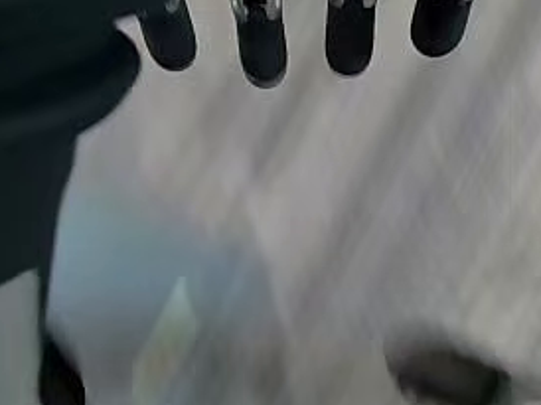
> how far is the point at (40, 76) from the point at (532, 376) in real life
1) 1089 millimetres 2) 587 millimetres
2
> Checking: how far is the point at (532, 354) from the point at (354, 291)?
1) 176 millimetres 2) 109 millimetres 3) 42 millimetres 4) 68 millimetres
1
> Estimate how far from the lens the point at (532, 376) is.
1) 1121 millimetres 2) 558 millimetres
2
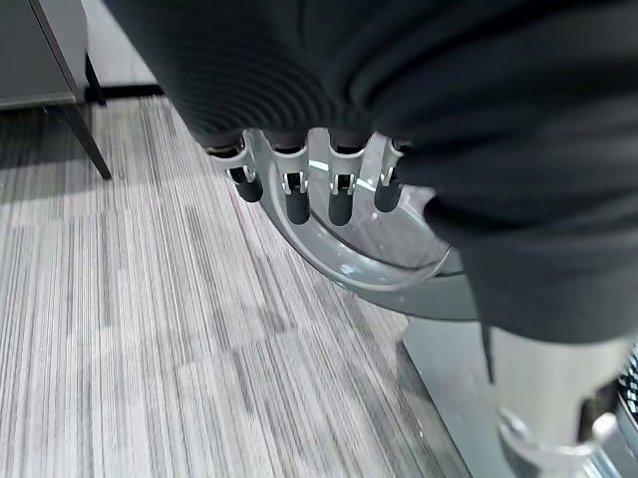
> how far is the point at (550, 350) from the point at (195, 259) in real life
1) 1499 millimetres 2) 3056 millimetres 3) 736 millimetres 4) 361 millimetres
3
> Checking: how far is the point at (418, 147) from the point at (310, 115)? (Unit: millimetres)
29 millimetres
> Estimate how far from the lens the point at (206, 56) is.
1) 42 millimetres 2) 62 millimetres
2
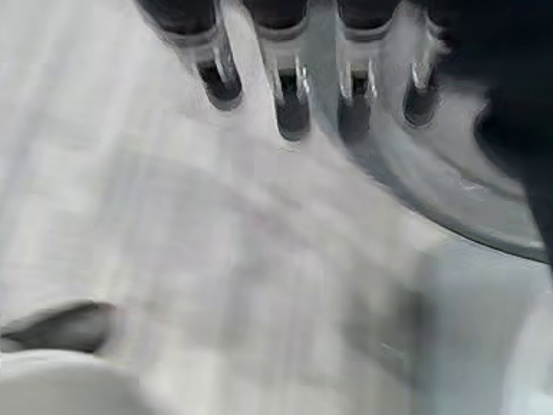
> how far is the point at (66, 173) from the point at (217, 158) in real life
1) 66 millimetres 2) 309 millimetres 3) 110 millimetres 4) 184 millimetres
4
> Checking: how far is the point at (40, 121) from the point at (533, 66)?
1) 302 millimetres 2) 615 millimetres 3) 148 millimetres
2
> Estimate how far from the lens the point at (40, 121) is.
1) 578 millimetres 2) 1125 millimetres
1
